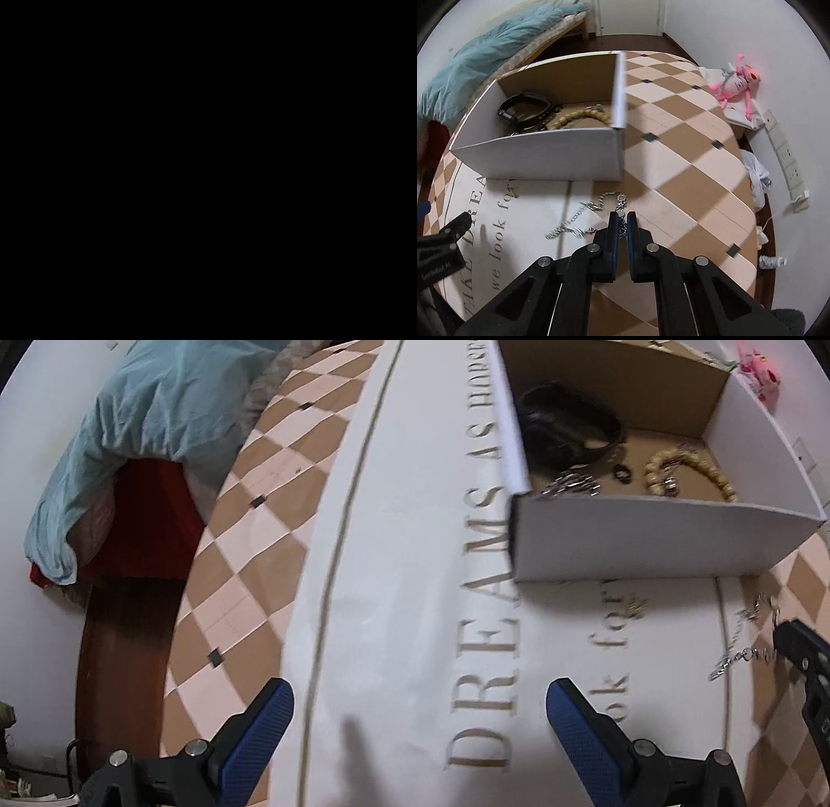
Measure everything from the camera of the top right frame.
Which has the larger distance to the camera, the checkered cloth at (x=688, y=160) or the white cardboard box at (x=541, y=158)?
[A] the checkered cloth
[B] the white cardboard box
[A] the checkered cloth
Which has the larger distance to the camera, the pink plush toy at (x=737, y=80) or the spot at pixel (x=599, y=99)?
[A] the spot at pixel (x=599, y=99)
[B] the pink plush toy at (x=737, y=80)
[B] the pink plush toy at (x=737, y=80)
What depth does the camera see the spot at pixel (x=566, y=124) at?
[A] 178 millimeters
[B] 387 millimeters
[A] 178 millimeters
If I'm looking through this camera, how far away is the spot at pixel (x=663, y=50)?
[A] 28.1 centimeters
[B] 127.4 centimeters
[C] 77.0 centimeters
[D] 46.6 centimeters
[B] 127.4 centimeters
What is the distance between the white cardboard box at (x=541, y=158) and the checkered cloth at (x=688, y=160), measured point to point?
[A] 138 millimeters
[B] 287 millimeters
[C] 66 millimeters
[A] 138 millimeters
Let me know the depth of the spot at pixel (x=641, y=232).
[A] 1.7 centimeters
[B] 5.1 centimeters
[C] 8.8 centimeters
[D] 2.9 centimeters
[C] 8.8 centimeters
